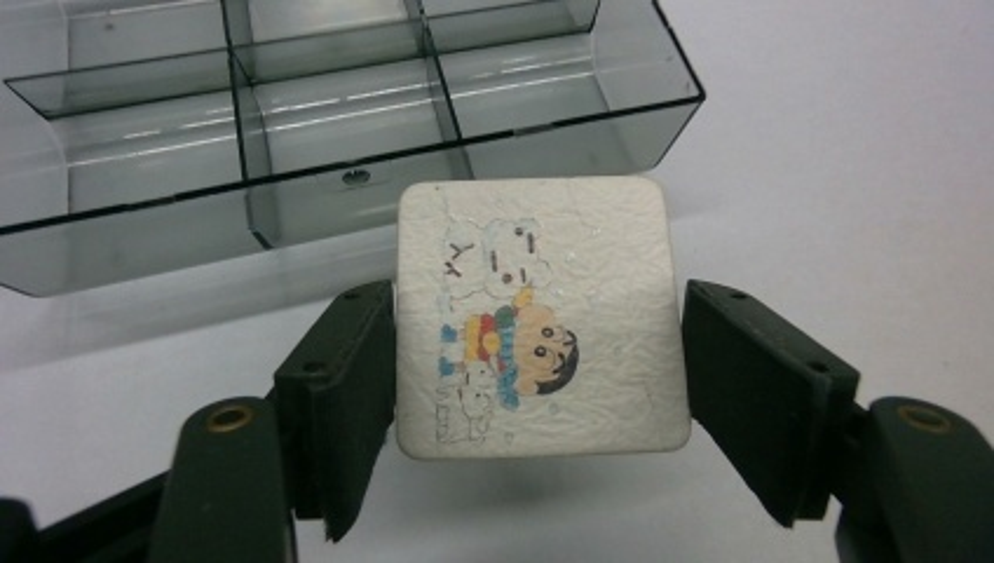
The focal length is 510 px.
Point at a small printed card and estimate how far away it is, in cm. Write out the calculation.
Location: (540, 348)
Endpoints: (396, 322), (675, 313)
Apparent span = sqrt((675 - 396)^2 + (322 - 313)^2) = 279 px
True span: about 5.1 cm
Distance = focal length * true span / apparent span = 510 * 5.1 / 279 = 9.3 cm
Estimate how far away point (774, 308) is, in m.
0.167
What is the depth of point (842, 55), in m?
0.210
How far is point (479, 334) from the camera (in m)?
0.092
